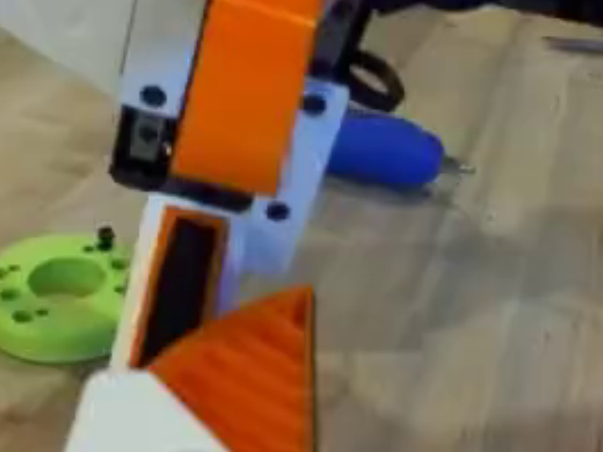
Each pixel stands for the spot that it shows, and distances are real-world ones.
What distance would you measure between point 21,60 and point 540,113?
1.393 feet

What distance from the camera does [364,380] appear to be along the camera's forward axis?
1.330 feet

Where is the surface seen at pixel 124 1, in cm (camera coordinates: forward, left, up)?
(25.7, 5.4, 6.8)

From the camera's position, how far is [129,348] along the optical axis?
0.239 meters

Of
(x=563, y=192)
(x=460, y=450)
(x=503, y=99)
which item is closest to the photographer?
(x=460, y=450)

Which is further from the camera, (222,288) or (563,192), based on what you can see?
(563,192)

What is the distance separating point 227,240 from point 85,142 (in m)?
0.344

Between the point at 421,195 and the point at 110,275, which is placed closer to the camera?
the point at 110,275

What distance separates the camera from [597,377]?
424mm

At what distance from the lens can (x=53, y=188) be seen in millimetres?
525

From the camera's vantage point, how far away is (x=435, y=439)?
376 millimetres

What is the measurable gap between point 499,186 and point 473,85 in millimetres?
173

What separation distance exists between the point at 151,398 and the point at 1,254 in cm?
33.8

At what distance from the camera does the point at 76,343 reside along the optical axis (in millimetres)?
389

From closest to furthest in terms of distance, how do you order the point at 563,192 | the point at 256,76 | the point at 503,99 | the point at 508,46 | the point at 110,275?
1. the point at 256,76
2. the point at 110,275
3. the point at 563,192
4. the point at 503,99
5. the point at 508,46

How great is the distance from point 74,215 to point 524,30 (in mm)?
551

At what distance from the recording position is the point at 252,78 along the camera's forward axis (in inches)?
5.60

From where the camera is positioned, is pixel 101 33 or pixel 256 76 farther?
pixel 101 33

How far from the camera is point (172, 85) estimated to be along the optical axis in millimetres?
251

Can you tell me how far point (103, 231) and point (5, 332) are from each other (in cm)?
8.6

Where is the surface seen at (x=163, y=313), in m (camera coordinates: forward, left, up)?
(0.240, 0.040, -0.026)

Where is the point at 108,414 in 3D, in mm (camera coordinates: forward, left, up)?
(119, 28, -27)

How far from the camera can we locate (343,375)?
1.336 ft
